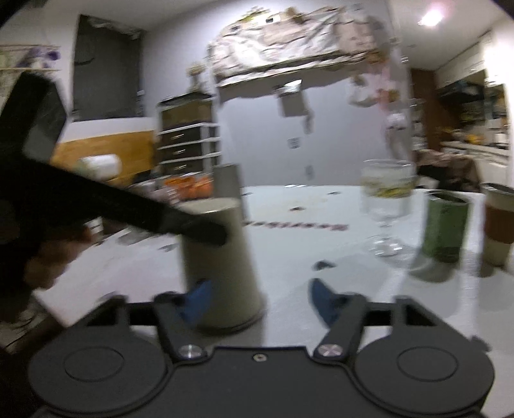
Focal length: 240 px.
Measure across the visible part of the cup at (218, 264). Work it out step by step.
Real size ≈ 5.5 cm
Edges: (184, 273), (251, 257)
Size in the image = √((251 - 184)² + (273 - 257)²) = 69 px
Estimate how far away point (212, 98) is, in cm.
131.1
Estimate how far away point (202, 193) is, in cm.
69.1
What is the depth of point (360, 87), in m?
1.033
